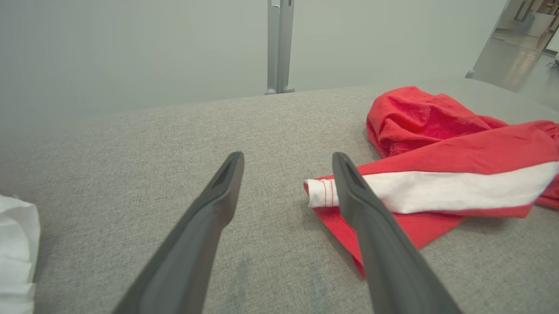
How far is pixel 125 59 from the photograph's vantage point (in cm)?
49.8

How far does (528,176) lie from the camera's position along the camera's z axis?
0.177m

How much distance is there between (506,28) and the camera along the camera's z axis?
307.3cm

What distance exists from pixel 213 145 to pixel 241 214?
9.7 cm

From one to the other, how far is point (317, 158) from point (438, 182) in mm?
108

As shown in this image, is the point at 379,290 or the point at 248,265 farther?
the point at 248,265

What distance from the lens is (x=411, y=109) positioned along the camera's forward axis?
23.5cm

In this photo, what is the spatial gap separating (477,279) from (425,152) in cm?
10.0

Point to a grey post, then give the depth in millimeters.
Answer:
(283,42), 616 millimeters

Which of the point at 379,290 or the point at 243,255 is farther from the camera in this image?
the point at 243,255

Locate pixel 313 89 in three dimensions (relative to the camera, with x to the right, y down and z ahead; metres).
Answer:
(0.117, -0.233, 0.749)

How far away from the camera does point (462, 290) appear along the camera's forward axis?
0.486 ft

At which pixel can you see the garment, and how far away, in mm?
(445, 159), 187 mm

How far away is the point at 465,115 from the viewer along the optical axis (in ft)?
0.756

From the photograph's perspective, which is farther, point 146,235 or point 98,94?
point 98,94

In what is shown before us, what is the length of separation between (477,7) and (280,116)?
1053 millimetres

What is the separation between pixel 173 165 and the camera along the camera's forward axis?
0.724ft

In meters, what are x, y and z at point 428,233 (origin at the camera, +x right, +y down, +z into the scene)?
(0.112, 0.058, 0.166)

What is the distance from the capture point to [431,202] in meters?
0.169
